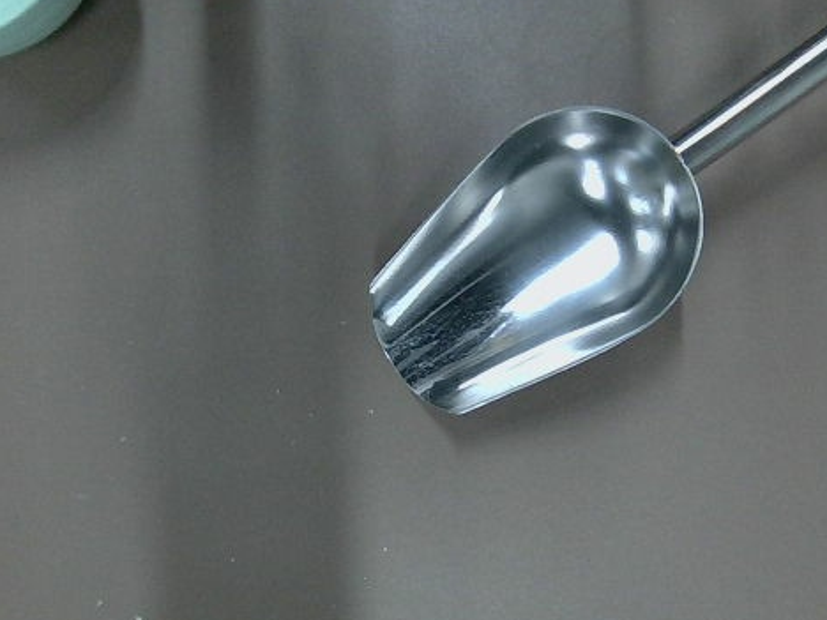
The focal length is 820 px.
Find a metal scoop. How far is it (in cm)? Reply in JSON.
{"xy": [546, 258], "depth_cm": 34.5}
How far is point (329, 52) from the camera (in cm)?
37.6
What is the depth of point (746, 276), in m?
0.369
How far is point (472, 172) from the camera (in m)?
0.341
